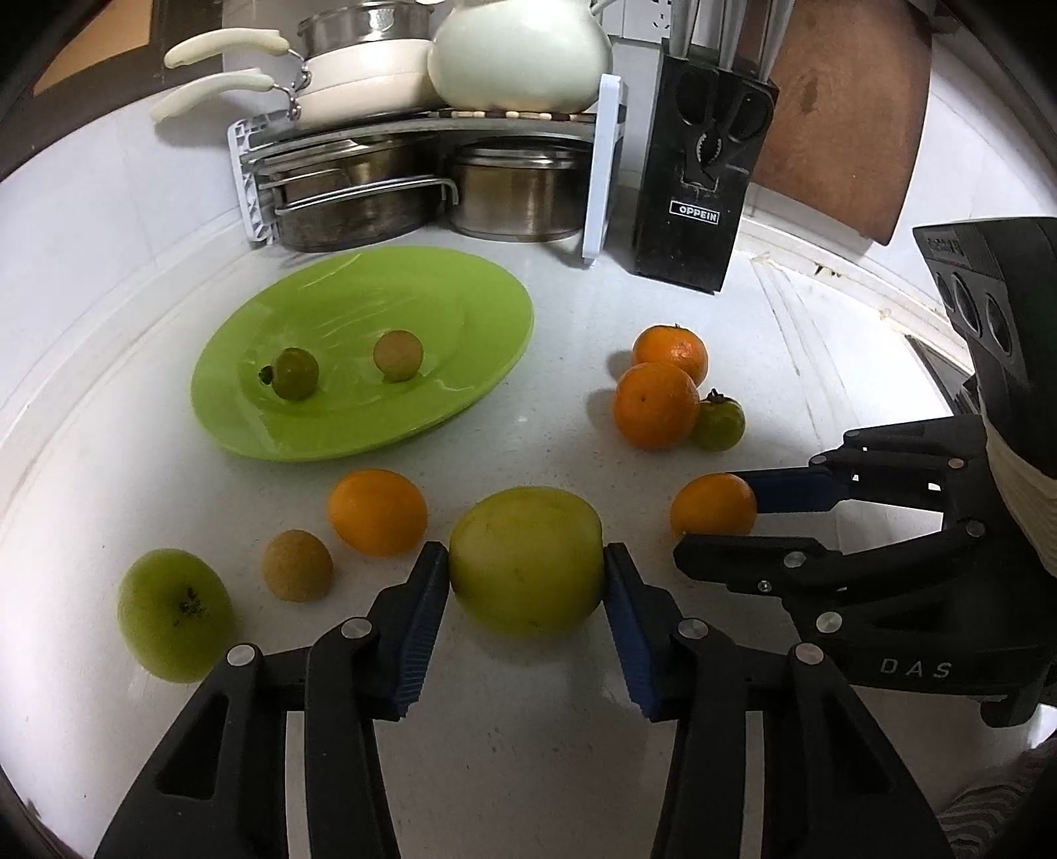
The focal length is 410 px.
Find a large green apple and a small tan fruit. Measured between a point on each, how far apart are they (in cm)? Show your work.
Large green apple: at (526, 562), depth ≈ 10.3 cm
Small tan fruit: at (398, 355), depth ≈ 19.5 cm
Gap across the image ≈ 10.0 cm
Depth gap = 19.5 - 10.3 = 9.2 cm
Distance = √(gap across the image² + depth gap²) = √(10.0² + 9.2²) = 13.6 cm
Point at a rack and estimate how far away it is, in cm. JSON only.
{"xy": [423, 125], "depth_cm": 24.2}
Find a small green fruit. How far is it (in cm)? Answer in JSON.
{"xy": [296, 373], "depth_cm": 18.2}
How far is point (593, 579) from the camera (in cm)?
10.8
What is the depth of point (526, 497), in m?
0.12
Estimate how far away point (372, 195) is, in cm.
31.1
